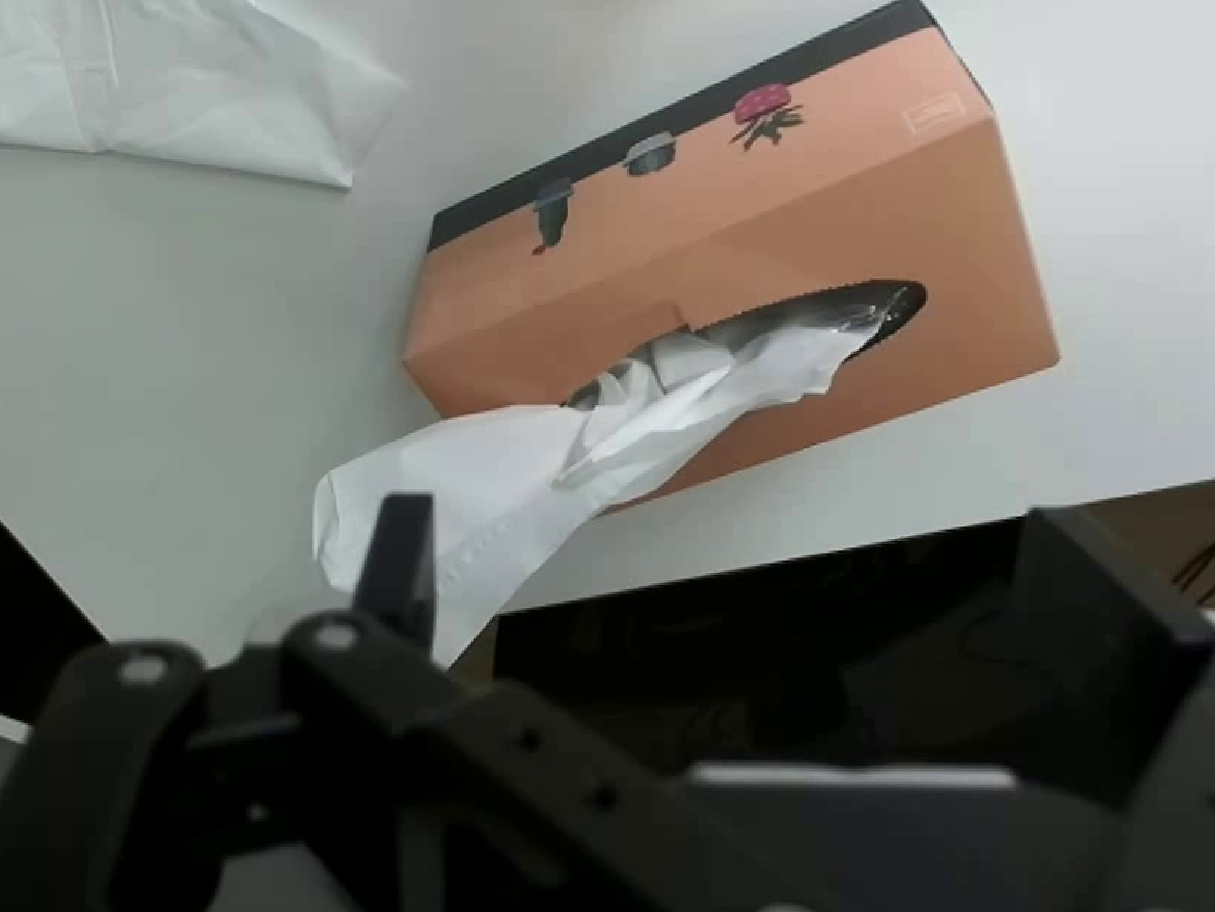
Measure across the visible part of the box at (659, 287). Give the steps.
Physical size ≈ 23.0 cm
Endpoints: (409, 370), (1007, 172)
Size in pixels = √((1007 − 409)² + (370 − 172)²) = 630 px
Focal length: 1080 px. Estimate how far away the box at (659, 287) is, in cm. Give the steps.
Depth = focal length × physical size / size in pixels = 1080 × 23.0 / 630 = 39.4 cm
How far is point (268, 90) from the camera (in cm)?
48.8
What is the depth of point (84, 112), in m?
0.496
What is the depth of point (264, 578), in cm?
71.2
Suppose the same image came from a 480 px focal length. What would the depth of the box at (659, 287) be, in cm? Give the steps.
Depth = focal length × physical size / size in pixels = 480 × 23.0 / 630 = 17.5 cm
